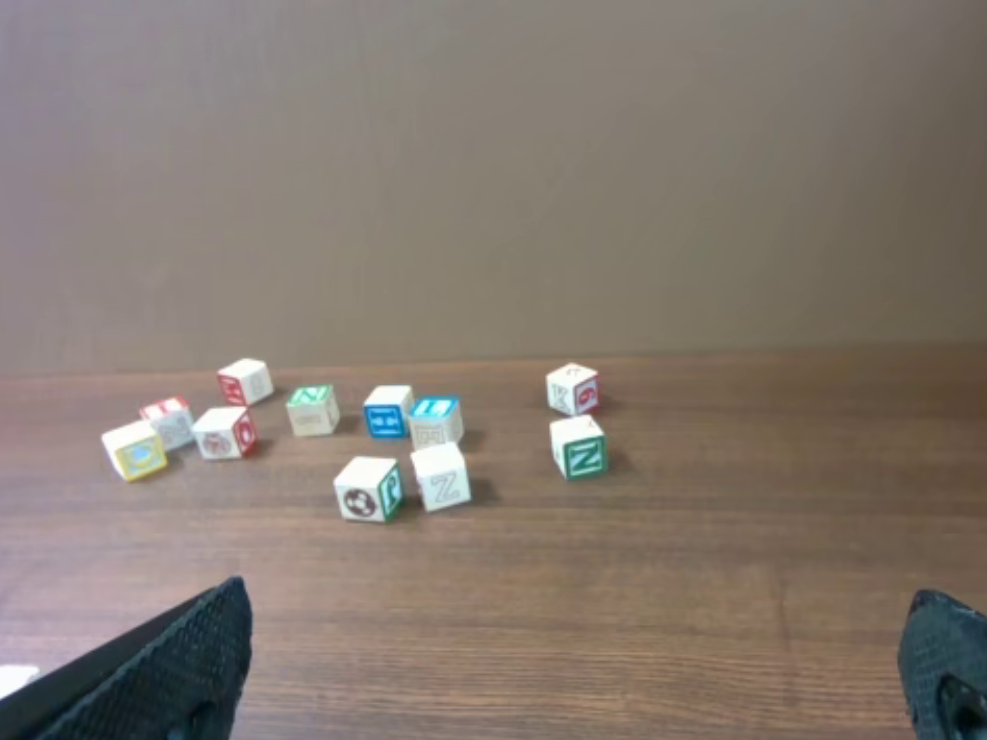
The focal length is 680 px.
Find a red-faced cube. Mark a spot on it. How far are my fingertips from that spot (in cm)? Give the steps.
Where the fingertips would meet: at (575, 621), depth ≈ 9.5 cm
Red-faced cube: at (223, 428), depth ≈ 50.0 cm
Ahead = object depth − fingertip depth = 50.0 − 9.5 = 40.5 cm
Right of the fingertips ≈ -26.2 cm
Down from the fingertips ≈ 0.6 cm
Distance = √(ahead² + right² + down²) = √(40.5² + (-26.2)² + 0.6²) = 48.2 cm
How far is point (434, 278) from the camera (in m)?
0.62
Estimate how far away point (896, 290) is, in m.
0.59
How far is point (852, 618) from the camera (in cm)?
32.9
